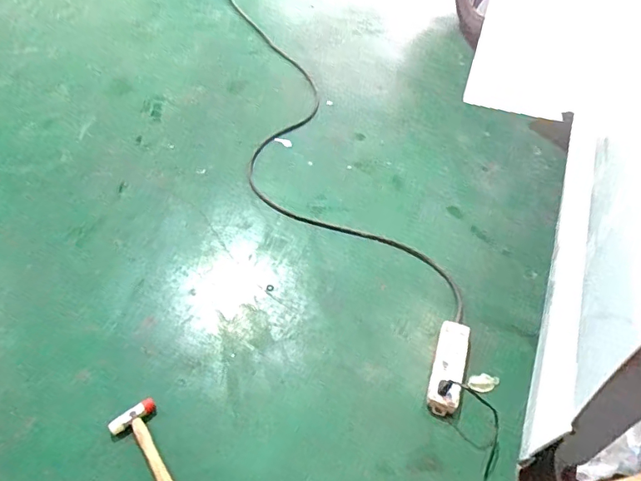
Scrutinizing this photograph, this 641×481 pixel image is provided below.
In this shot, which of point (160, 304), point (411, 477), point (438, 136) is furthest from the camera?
point (438, 136)

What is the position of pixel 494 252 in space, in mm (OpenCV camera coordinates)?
(407, 28, 1083)

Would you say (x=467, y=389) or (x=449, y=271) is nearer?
(x=467, y=389)

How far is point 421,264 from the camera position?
1048 millimetres

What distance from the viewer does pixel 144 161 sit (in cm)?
117.5

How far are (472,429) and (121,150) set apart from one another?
1005 mm

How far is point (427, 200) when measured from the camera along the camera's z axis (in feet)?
3.763

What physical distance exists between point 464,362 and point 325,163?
1.993 feet

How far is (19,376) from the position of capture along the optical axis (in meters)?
0.833

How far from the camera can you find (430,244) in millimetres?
1077

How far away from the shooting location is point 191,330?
88.2 cm

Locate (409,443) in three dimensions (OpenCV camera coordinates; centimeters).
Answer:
(15.2, 34.5, 78.6)

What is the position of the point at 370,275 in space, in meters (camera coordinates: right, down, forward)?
(0.110, 0.078, 1.016)

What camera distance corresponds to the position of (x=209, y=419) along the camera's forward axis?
2.582 ft

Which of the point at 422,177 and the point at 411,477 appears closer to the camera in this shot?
the point at 411,477

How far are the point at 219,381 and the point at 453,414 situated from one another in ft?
1.365

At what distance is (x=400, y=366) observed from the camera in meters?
0.882

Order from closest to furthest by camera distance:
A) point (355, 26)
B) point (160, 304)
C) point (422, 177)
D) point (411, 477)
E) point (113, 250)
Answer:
1. point (411, 477)
2. point (160, 304)
3. point (113, 250)
4. point (422, 177)
5. point (355, 26)

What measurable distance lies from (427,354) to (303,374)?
24.3cm

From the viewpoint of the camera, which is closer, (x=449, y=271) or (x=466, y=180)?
(x=449, y=271)

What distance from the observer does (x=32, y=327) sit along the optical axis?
884 mm

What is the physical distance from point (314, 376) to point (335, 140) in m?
0.666

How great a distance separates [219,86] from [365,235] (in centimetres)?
63.7
